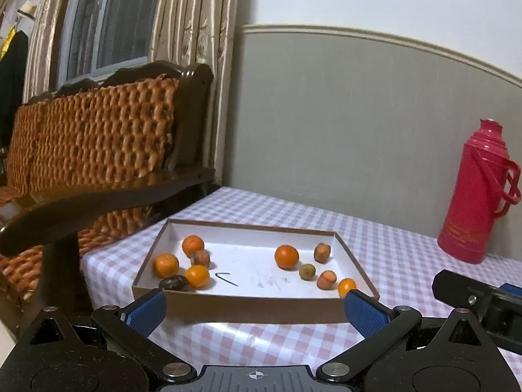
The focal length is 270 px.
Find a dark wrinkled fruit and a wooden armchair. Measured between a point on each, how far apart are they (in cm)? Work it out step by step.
Dark wrinkled fruit: at (176, 283), depth ≈ 34.0 cm
Wooden armchair: at (98, 159), depth ≈ 80.3 cm
Offset across the image ≈ 53.7 cm
Depth offset = 80.3 − 34.0 = 46.3 cm
Straight-line distance = √(offset across the image² + depth offset²) = √(53.7² + 46.3²) = 70.9 cm
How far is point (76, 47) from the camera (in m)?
1.261
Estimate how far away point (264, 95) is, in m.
0.766
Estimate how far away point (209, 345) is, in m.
0.327
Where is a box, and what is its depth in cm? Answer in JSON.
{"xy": [247, 288], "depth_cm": 39.4}
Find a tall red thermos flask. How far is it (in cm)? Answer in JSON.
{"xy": [474, 195], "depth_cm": 49.3}
